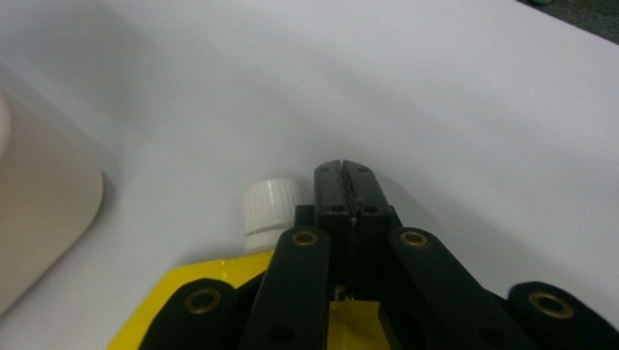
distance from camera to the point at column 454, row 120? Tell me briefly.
Estimated at 12.4 centimetres.
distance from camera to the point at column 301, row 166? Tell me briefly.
Estimated at 12.1 centimetres.
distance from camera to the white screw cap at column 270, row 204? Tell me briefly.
Estimated at 9.7 centimetres.
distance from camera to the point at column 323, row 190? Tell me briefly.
Estimated at 8.3 centimetres.
